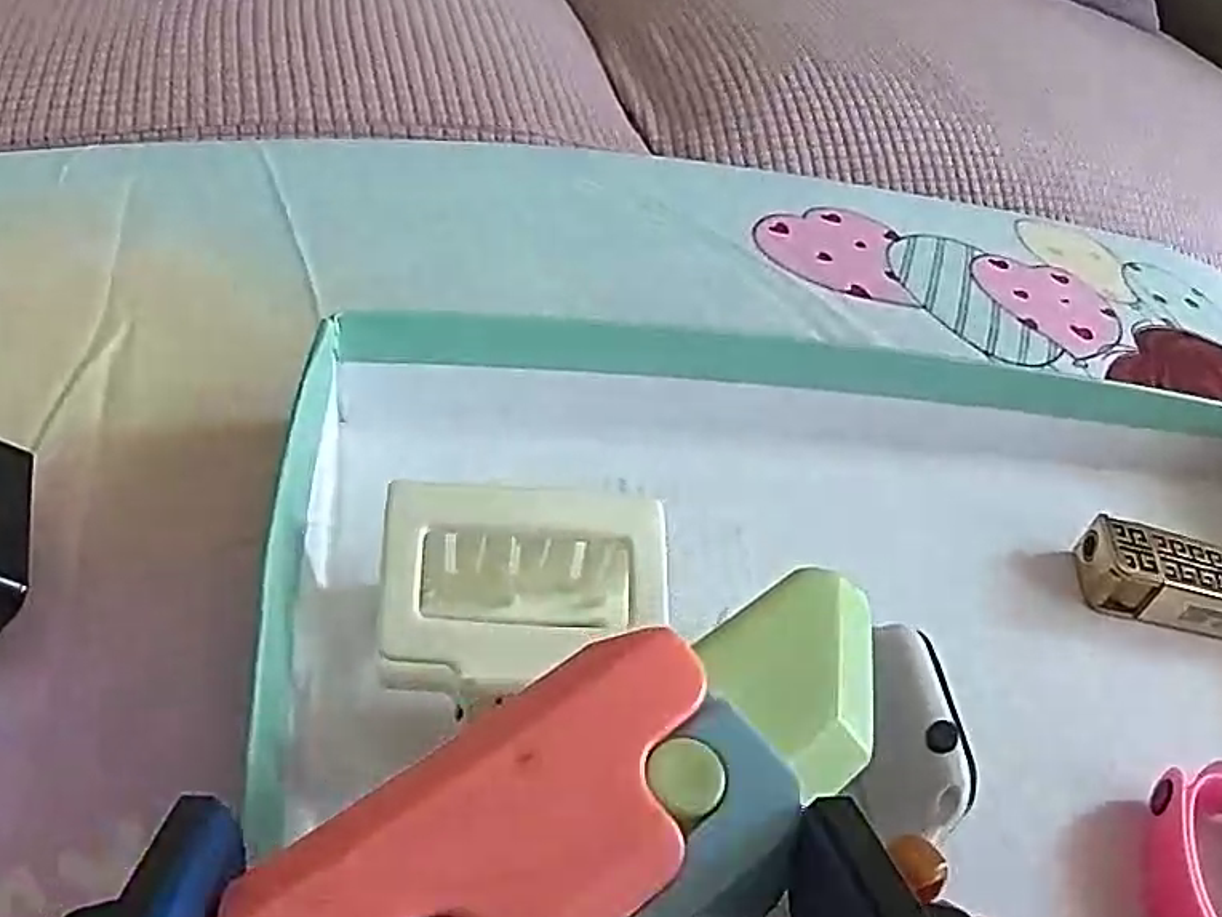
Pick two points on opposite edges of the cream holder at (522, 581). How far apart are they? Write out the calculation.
True span ≈ 5.1 cm
Opposite edges: (377, 593), (667, 604)
Span in pixels = √((667 - 377)² + (604 - 593)²) = 290 px
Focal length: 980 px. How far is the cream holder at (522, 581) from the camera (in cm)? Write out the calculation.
Distance = focal length · true span / span in pixels = 980 · 5.1 / 290 = 17.2 cm
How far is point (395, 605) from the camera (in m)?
0.17
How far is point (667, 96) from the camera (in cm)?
44.4
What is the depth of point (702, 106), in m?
0.43
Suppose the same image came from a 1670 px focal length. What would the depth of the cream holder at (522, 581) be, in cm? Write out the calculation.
Distance = focal length · true span / span in pixels = 1670 · 5.1 / 290 = 29.4 cm
